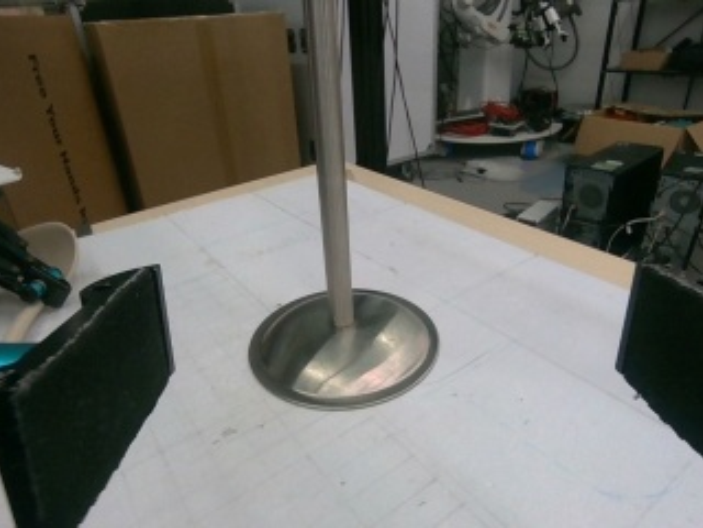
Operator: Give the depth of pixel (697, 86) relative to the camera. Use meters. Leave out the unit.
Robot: 2.97
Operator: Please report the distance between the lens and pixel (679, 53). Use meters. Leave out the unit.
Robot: 2.89
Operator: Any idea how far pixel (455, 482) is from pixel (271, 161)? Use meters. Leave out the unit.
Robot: 2.04
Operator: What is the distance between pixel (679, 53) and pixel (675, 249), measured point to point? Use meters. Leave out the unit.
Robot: 1.91
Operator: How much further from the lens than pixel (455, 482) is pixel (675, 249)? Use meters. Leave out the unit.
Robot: 1.42
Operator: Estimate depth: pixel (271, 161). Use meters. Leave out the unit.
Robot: 2.16
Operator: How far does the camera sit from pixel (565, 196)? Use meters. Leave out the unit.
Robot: 1.76
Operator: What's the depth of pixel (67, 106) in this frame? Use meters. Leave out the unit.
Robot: 1.58
